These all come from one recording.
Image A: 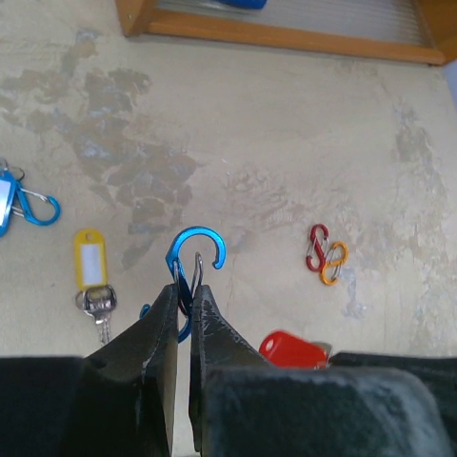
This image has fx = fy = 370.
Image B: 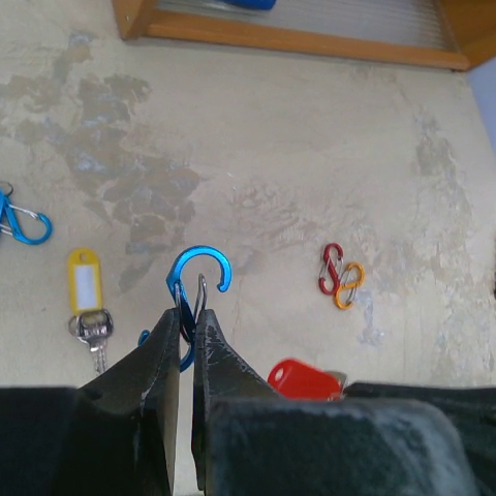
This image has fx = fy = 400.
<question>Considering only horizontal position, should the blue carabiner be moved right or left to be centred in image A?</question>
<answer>right</answer>
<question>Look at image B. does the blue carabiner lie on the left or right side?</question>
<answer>left</answer>
